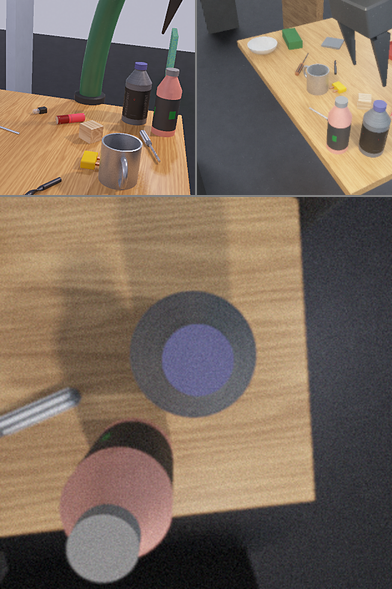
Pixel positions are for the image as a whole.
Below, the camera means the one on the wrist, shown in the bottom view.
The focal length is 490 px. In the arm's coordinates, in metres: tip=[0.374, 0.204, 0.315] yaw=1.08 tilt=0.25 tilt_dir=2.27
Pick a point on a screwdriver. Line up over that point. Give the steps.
Screwdriver: pixel (10, 423)
Where the gripper would land: (185, 409)
Offset right in the image: about -0.120 m
Offset up in the image: about -0.005 m
Image right, in the arm's axes = (cos(yaw), sin(yaw)) = (cos(1.08), sin(1.08)) = (0.471, 0.882)
Image up, in the arm's axes = (-sin(yaw), cos(yaw)) = (-0.882, 0.471)
Move = offset right * image right + offset up * image up = -0.120 * (0.471, 0.882) + (-0.005) * (-0.882, 0.471) = (-0.052, -0.108) m
Target = tip + move = (0.374, 0.204) + (-0.052, -0.108) = (0.322, 0.096) m
Length of the move = sqrt((-0.052)^2 + (-0.108)^2) = 0.120 m
Lined up before moving (within 0.02 m)? 0.120 >= 0.02, so no
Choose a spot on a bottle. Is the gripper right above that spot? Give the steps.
Bottle: pixel (119, 499)
Where the gripper would land: (185, 409)
Offset right in the image: about -0.033 m
Offset up in the image: about -0.020 m
Image right, in the arm's axes = (cos(yaw), sin(yaw)) = (cos(1.08), sin(1.08)) = (0.471, 0.882)
Image up, in the arm's axes = (-sin(yaw), cos(yaw)) = (-0.882, 0.471)
Move = offset right * image right + offset up * image up = -0.033 * (0.471, 0.882) + (-0.020) * (-0.882, 0.471) = (0.002, -0.039) m
Target = tip + move = (0.374, 0.204) + (0.002, -0.039) = (0.376, 0.165) m
Length of the move = sqrt(0.002^2 + (-0.039)^2) = 0.039 m
Lined up (within 0.02 m)? 0.039 >= 0.02, so no
